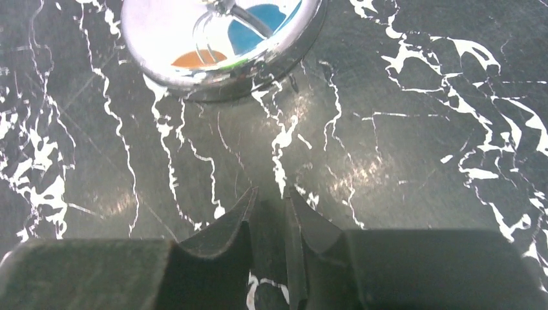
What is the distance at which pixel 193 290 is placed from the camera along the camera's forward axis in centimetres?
5.3

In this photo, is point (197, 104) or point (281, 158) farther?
point (197, 104)

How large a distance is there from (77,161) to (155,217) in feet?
0.255

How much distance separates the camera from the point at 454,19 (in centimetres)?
16.4

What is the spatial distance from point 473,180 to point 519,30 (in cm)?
9.2

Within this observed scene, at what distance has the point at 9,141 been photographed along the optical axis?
213 millimetres

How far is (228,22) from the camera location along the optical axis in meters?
0.180

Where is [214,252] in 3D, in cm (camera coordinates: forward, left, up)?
(6.9, 1.5, -2.4)

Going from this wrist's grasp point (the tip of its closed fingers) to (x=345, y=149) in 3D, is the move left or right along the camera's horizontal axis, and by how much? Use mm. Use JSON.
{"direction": "right", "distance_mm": 47}

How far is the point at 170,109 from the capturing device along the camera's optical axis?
0.189m

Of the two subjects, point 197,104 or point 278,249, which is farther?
point 197,104

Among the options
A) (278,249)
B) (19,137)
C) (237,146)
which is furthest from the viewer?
(19,137)

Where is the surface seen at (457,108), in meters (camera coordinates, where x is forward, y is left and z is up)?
(0.149, -0.098, 0.027)

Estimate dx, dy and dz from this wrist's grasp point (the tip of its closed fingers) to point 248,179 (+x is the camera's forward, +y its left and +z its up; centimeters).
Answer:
(1.4, 0.7, 0.5)

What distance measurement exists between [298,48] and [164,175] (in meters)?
0.117

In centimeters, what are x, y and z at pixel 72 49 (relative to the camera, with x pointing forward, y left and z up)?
(22.7, 16.6, 8.9)

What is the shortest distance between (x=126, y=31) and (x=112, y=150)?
0.083 metres

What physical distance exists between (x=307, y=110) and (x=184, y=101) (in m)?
0.084

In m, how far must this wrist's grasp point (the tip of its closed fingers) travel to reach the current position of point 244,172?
0.020

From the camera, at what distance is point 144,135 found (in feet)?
0.614

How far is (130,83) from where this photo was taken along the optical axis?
0.666 feet

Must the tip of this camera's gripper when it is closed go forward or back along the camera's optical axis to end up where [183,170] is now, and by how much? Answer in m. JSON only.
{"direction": "forward", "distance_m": 0.024}

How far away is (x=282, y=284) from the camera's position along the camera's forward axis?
143 millimetres

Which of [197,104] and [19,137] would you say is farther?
[19,137]

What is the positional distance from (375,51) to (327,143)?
6.5cm

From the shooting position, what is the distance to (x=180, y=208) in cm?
16.7

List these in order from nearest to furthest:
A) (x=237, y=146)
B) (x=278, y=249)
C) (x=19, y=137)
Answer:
(x=278, y=249) → (x=237, y=146) → (x=19, y=137)
